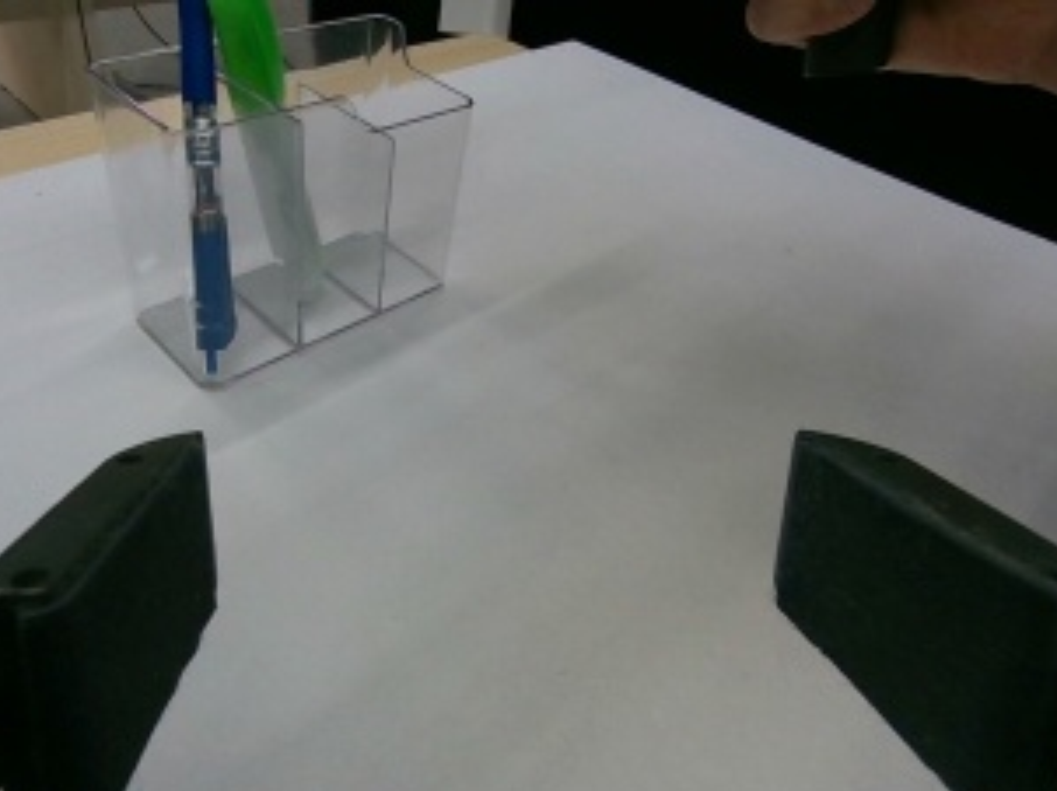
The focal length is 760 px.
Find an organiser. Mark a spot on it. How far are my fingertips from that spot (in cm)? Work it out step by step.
Where the fingertips would meet: pixel (506, 464), depth ≈ 11.2 cm
Organiser: pixel (341, 159), depth ≈ 26.0 cm
Forward = object depth − fingertip depth = 26.0 − 11.2 = 14.8 cm
Right of the fingertips ≈ -4.2 cm
Down from the fingertips ≈ -9.6 cm
Distance = √(forward² + right² + down²) = √(14.8² + (-4.2)² + (-9.6)²) = 18.1 cm
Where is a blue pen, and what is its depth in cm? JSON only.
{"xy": [197, 43], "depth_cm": 25.1}
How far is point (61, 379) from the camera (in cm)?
27.9
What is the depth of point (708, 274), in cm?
38.8
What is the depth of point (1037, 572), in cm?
6.4
